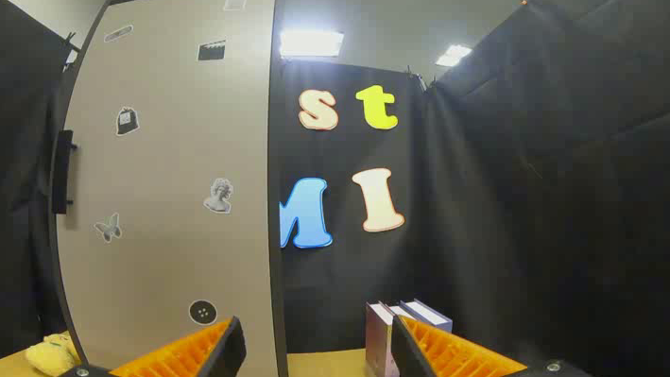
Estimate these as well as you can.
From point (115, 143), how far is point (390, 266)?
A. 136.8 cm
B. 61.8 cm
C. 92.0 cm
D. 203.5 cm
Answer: C
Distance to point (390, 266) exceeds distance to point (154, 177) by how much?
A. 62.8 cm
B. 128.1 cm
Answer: A
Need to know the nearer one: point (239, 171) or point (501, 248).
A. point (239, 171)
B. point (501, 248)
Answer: A
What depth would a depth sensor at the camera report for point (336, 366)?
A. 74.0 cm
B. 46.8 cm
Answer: A
